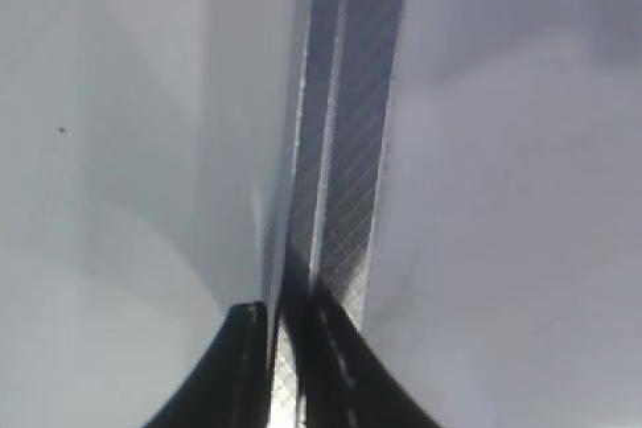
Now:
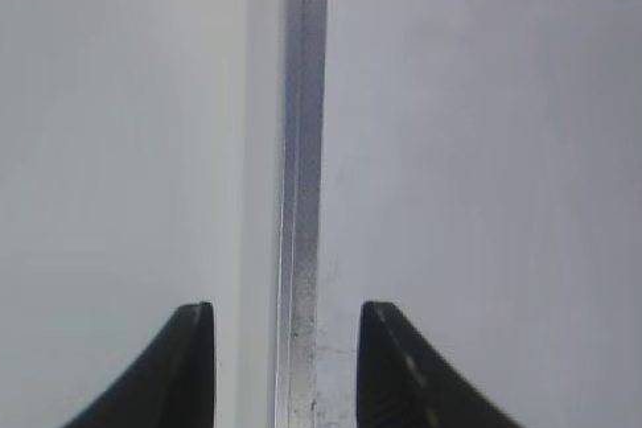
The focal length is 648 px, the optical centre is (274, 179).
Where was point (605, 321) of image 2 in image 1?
out of view
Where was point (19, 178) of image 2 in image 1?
out of view
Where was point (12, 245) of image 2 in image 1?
out of view
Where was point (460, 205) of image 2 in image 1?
out of view
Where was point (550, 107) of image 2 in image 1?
out of view
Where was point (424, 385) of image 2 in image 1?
on the gripper
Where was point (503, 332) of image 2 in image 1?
out of view
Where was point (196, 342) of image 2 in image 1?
on the gripper
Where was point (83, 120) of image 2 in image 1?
out of view
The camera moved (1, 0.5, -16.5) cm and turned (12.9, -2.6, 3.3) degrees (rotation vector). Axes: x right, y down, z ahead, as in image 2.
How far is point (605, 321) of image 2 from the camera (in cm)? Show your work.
Match in image 1: out of view, so can't triangulate
Estimated depth ≈ 28.7 cm
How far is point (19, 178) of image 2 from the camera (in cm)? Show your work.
Match in image 1: out of view, so can't triangulate
Estimated depth ≈ 28.1 cm
